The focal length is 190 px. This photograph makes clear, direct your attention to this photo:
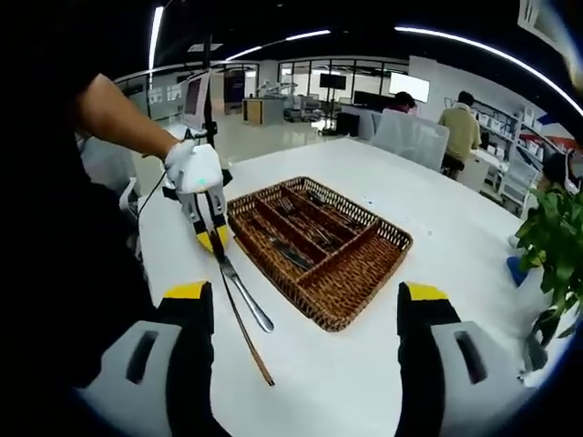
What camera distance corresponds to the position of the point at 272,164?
0.751 meters

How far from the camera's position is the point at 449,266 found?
1.111 feet

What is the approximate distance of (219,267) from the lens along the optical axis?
335mm

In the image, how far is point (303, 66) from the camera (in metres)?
5.159

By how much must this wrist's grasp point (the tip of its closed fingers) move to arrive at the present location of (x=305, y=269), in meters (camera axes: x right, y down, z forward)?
(-0.004, 0.069, 0.213)

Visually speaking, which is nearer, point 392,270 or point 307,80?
point 392,270

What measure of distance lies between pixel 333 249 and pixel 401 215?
0.263 m

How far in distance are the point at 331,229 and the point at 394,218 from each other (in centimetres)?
20.5

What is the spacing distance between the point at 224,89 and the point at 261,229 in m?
6.584

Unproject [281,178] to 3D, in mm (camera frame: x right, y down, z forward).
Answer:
(-66, -81, 649)

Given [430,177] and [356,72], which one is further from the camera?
[356,72]

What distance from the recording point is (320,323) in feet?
0.817

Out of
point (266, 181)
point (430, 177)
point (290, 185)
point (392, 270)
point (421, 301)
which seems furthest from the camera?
point (430, 177)

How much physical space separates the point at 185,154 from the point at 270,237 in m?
0.249

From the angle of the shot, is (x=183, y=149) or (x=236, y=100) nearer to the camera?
(x=183, y=149)

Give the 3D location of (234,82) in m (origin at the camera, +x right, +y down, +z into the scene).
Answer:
(-2.236, -4.024, 5.255)

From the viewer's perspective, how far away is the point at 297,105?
17.464 feet

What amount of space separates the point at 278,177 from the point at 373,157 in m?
0.520

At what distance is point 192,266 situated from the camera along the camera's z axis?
0.326 m

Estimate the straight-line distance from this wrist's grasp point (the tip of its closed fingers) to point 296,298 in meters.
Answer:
0.175

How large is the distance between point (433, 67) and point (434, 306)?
5637mm

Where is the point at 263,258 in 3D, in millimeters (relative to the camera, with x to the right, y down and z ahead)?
(-66, 97, 325)

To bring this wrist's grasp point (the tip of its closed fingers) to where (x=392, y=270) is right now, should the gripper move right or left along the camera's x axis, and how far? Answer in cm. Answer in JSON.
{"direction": "right", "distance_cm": 14.2}

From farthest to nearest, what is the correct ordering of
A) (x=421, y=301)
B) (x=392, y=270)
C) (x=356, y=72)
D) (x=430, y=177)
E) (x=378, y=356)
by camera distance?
(x=356, y=72), (x=430, y=177), (x=392, y=270), (x=378, y=356), (x=421, y=301)

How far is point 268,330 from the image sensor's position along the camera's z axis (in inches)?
9.50

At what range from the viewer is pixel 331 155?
2.880ft

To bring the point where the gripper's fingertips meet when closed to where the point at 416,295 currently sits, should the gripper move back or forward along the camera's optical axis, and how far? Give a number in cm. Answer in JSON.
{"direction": "back", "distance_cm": 4.5}
